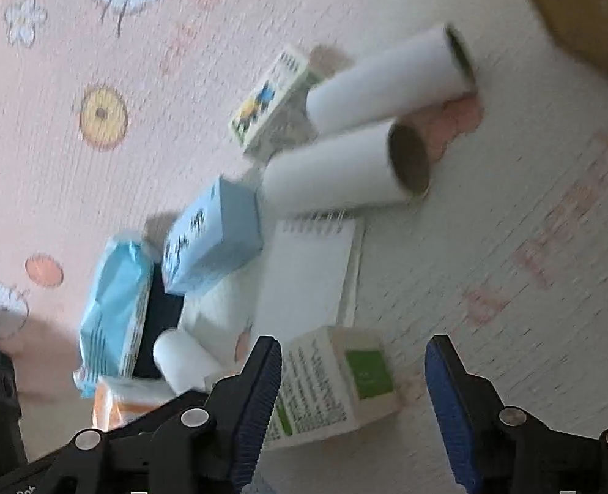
Point (73, 273) sits 49.2cm from the camera.
As for point (252, 71) and point (432, 182), the farther away is point (252, 71).
The distance between the lens and point (388, 280) is 19.0cm.
Of the two, point (312, 215) and point (509, 138), the one nearest the camera is point (509, 138).
Point (81, 204) sits 41.9cm from the camera.
Between point (388, 280) and point (73, 273), the distance is 49.6cm.
The Euclidean distance from point (432, 182) to point (312, 215) measures 8.8cm.
